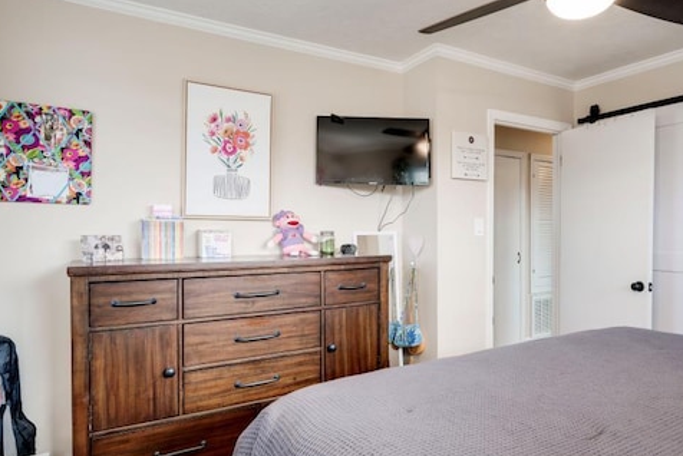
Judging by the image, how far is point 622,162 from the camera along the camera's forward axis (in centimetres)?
306

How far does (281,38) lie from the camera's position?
2.85 metres

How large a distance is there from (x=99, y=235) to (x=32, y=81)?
0.80 metres

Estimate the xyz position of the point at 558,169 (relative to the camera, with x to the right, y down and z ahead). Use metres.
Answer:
(1.79, -0.48, 3.57)

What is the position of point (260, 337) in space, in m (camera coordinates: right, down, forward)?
(-0.40, 0.54, 2.26)

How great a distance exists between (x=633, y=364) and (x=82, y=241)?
237cm

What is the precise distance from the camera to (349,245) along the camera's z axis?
2.85m

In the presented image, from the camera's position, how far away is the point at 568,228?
3.46m

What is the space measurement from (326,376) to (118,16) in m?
2.20

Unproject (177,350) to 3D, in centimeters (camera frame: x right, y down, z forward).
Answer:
(-74, 56, 209)

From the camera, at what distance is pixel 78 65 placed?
7.83ft

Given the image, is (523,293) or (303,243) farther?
(523,293)

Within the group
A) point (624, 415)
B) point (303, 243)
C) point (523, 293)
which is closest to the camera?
point (624, 415)

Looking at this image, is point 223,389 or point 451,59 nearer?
point 223,389

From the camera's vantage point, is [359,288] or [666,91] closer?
[359,288]

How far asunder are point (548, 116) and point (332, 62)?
177cm

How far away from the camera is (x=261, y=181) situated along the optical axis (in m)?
2.80

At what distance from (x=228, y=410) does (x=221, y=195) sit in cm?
118

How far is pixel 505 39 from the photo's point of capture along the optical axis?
279cm

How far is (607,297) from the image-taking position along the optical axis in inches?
123

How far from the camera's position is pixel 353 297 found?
8.27 feet

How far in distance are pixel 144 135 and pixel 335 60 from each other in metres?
1.33

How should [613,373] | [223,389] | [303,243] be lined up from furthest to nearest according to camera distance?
[303,243] → [223,389] → [613,373]
